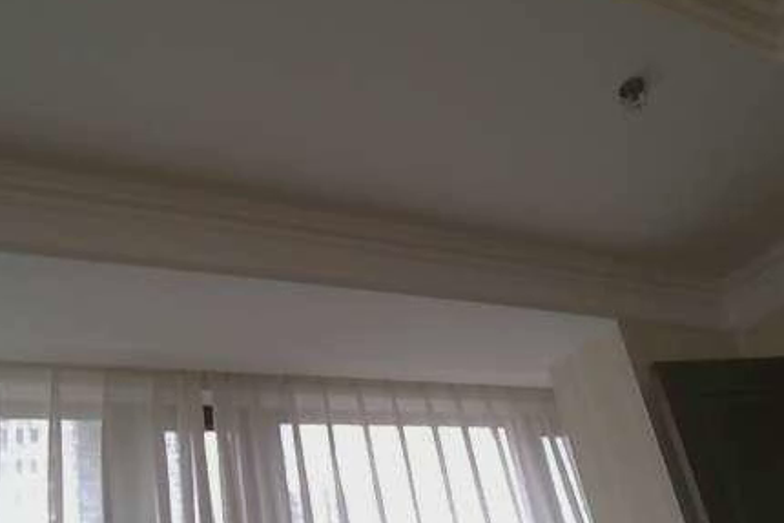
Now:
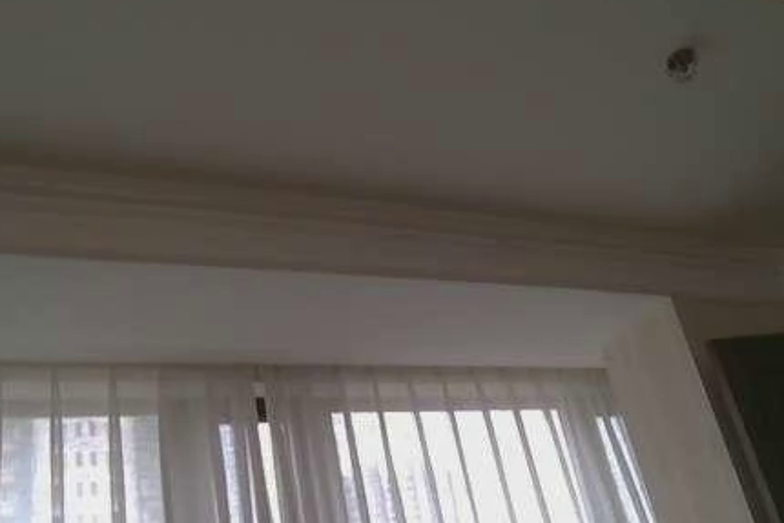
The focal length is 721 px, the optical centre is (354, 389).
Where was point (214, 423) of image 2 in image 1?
[159, 430]
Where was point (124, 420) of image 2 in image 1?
[66, 424]
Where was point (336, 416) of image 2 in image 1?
[284, 427]
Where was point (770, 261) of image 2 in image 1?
[711, 289]
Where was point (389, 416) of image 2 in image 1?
[337, 429]
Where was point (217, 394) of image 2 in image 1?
[164, 400]
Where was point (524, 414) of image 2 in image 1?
[472, 432]
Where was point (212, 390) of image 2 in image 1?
[158, 396]
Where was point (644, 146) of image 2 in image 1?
[595, 172]
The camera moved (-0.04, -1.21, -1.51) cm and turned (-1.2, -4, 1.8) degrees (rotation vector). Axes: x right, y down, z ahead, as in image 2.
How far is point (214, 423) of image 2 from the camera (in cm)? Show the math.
In image 1: (159, 430)
Lens distortion: small
Without the rotation = (159, 430) rotated by (1.2, 4, -1.8) degrees = (213, 420)
Shift in y = 420 - 423 = -3 px, too small to triangulate
Depth by eye ≈ 272.4 cm
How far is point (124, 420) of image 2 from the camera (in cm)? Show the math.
In image 1: (66, 424)
Lens distortion: small
Without the rotation = (66, 424) rotated by (1.2, 4, -1.8) degrees = (124, 416)
Shift in y = 416 - 420 = -4 px, too small to triangulate
Depth by eye ≈ 260.2 cm
